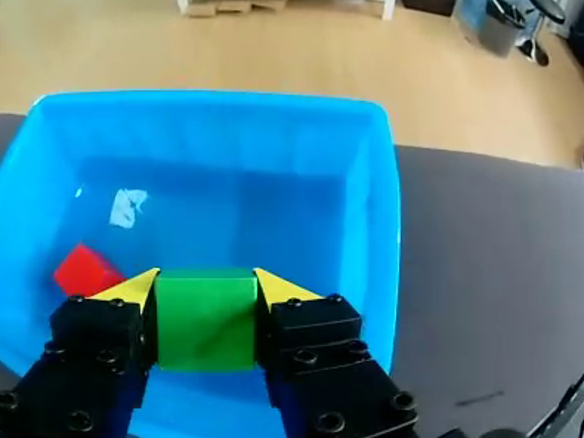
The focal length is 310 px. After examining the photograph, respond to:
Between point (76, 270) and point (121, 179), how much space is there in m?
0.082

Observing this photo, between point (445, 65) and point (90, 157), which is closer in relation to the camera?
point (90, 157)

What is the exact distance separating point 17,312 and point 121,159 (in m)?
0.143

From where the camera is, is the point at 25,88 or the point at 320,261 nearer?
the point at 320,261

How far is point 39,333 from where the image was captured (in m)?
0.157

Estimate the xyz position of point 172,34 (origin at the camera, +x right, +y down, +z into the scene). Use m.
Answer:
(-0.562, -0.905, 1.266)

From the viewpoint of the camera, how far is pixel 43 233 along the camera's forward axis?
0.176 meters

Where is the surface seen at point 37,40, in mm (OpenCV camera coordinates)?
(-1635, -1138, 1295)

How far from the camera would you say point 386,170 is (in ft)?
0.461

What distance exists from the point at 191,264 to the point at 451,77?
1.443 meters

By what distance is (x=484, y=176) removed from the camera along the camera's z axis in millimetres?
219

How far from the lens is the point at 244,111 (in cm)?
15.6

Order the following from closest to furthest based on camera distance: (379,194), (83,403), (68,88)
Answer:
(83,403)
(379,194)
(68,88)

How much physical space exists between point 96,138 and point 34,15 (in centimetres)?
263.4

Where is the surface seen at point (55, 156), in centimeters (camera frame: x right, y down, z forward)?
(-17.0, -4.0, 17.7)

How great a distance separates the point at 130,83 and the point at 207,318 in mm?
1404

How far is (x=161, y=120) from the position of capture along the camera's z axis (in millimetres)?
166

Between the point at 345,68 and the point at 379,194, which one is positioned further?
the point at 345,68

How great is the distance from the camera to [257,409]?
0.507 feet

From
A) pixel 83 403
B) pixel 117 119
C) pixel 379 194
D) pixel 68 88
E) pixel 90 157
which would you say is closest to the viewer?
pixel 83 403

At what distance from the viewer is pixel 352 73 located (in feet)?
3.873

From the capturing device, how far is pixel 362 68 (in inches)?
46.95

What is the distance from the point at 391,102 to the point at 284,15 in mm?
710
